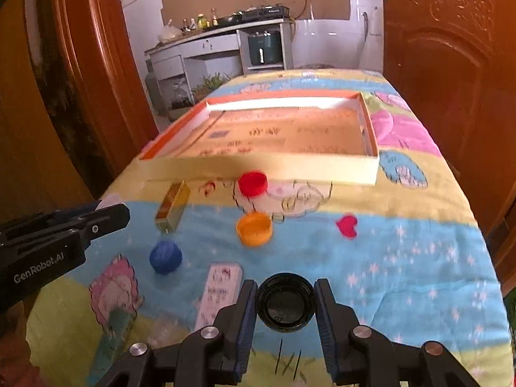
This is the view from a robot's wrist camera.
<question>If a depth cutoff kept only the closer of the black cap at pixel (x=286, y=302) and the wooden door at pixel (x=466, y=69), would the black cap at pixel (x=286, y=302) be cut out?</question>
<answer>No.</answer>
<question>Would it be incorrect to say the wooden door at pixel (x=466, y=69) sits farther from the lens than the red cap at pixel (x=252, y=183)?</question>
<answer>No.</answer>
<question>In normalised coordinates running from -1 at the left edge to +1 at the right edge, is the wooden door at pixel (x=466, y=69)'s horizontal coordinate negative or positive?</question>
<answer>Positive.</answer>
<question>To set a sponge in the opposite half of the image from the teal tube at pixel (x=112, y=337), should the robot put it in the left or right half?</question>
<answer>Right.</answer>
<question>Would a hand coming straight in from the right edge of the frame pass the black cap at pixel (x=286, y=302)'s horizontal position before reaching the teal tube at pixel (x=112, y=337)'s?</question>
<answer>Yes.</answer>
